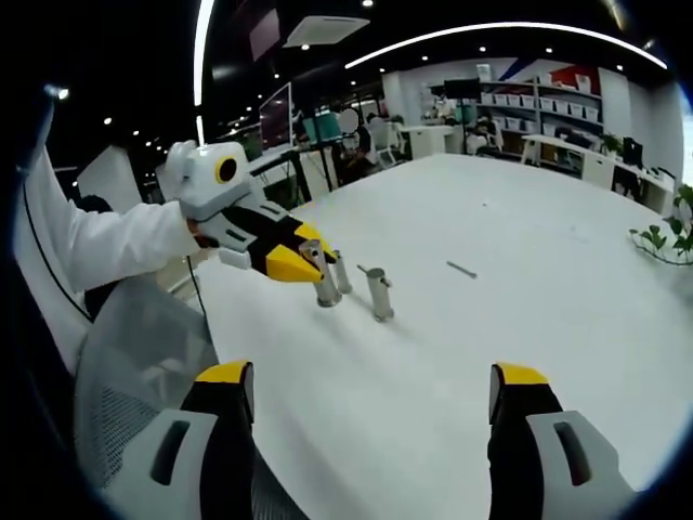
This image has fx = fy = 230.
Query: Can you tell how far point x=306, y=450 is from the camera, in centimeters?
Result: The camera is 15.2cm from point x=306, y=450.
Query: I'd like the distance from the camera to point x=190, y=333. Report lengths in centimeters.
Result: About 28.9cm.
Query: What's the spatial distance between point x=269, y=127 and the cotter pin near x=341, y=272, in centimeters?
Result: 81.7cm
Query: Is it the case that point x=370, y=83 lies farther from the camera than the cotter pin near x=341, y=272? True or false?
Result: true
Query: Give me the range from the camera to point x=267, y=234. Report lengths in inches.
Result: 8.7in.
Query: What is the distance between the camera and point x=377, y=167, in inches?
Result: 97.1in from the camera.
